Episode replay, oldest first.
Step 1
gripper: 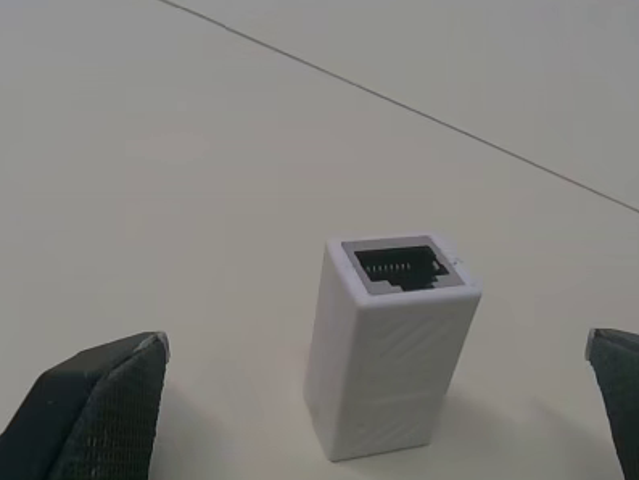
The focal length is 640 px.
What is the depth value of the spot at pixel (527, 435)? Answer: The camera is 11.5 cm from the spot at pixel (527, 435).
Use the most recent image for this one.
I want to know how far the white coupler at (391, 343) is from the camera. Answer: Maybe 9.4 cm.
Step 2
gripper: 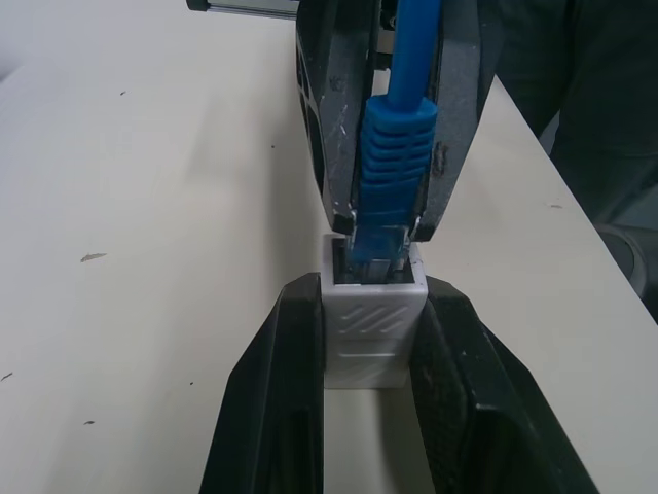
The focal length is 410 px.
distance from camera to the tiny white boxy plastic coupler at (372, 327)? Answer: I'd say 8.1 cm.
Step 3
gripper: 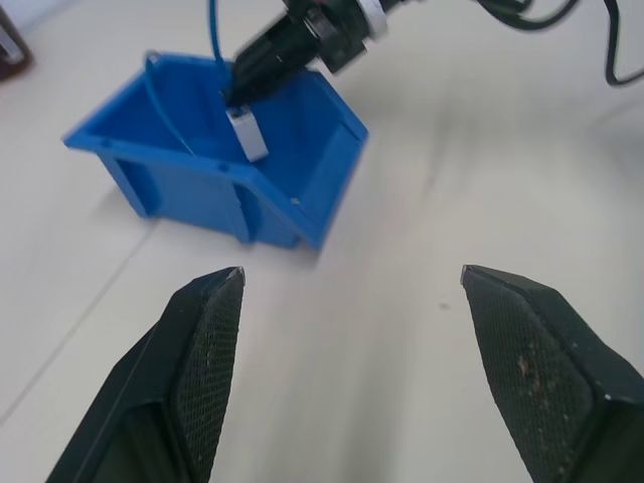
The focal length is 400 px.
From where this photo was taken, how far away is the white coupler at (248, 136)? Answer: About 31.2 cm.
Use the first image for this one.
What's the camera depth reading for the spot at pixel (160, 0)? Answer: Close to 33.2 cm.
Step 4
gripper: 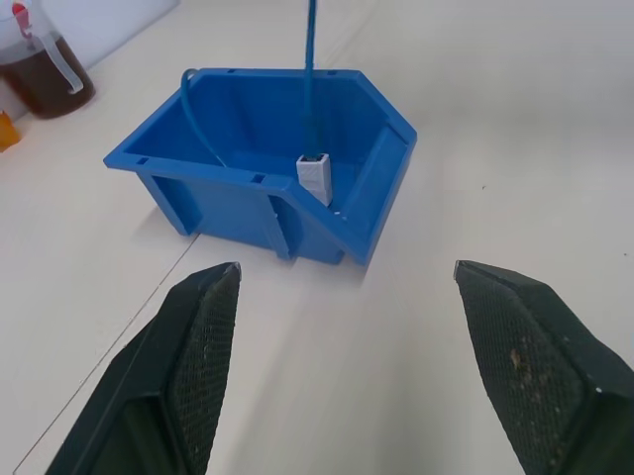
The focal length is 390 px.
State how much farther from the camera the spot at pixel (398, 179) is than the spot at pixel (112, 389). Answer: My estimate is 21.6 cm.
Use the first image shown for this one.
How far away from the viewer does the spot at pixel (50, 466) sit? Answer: I'd estimate 6.0 cm.
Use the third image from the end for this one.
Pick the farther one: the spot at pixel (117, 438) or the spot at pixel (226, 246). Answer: The spot at pixel (226, 246) is deeper.
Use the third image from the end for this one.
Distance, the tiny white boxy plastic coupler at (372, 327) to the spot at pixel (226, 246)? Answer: That's roughly 5.8 cm.
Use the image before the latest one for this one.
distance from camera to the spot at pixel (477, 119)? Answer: 35.6 cm.
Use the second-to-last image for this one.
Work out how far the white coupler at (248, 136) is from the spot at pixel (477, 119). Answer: Roughly 20.5 cm in a straight line.
